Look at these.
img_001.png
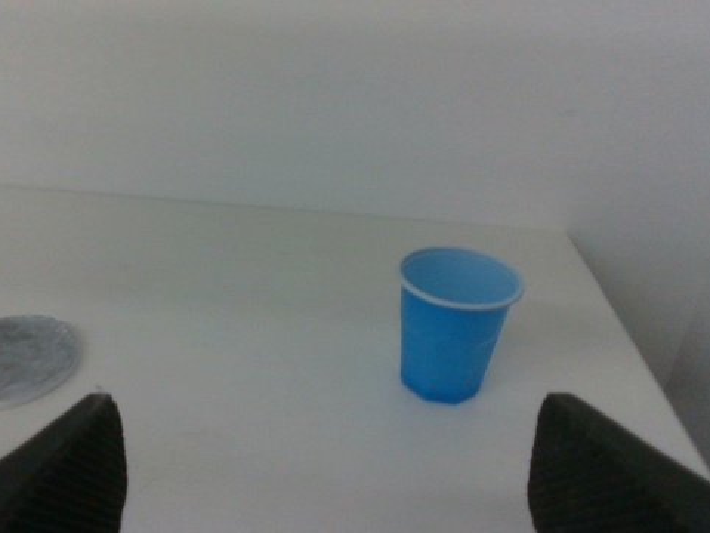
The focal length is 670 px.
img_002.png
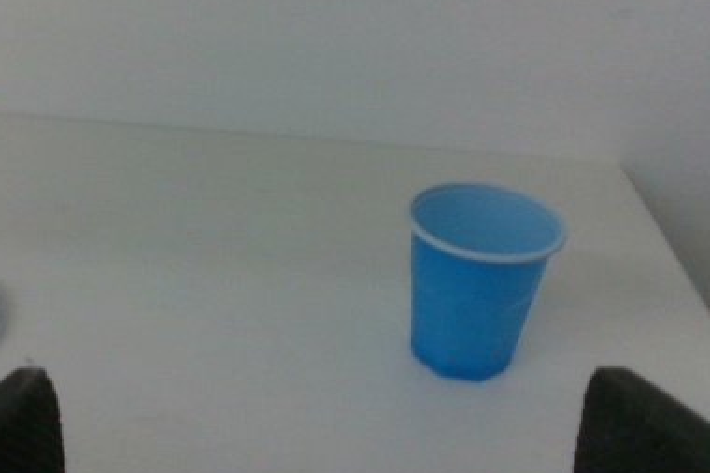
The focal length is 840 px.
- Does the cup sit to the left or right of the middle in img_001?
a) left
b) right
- b
